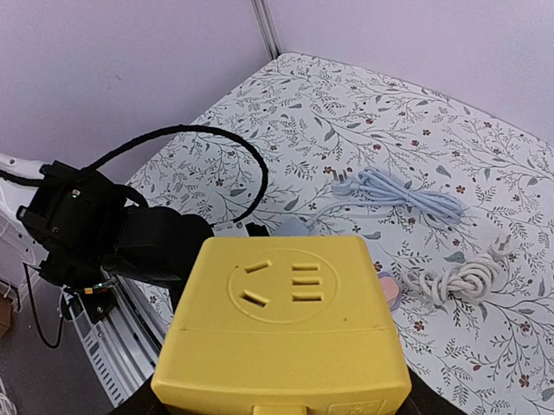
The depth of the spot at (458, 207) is 40.1 centimetres.
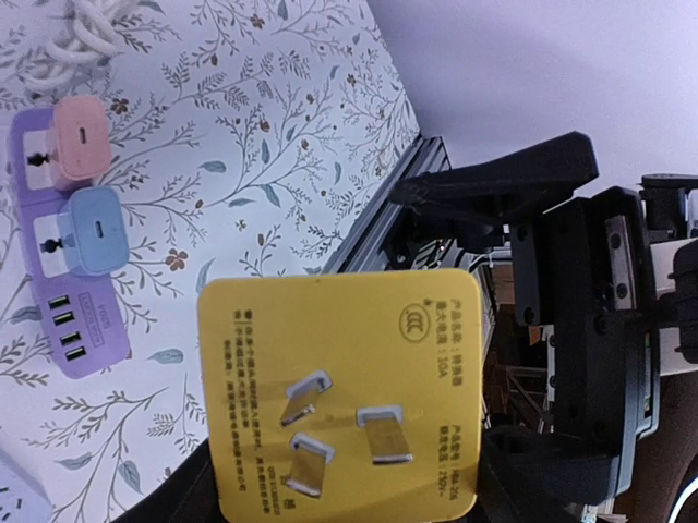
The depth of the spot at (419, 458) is 7.0 centimetres.
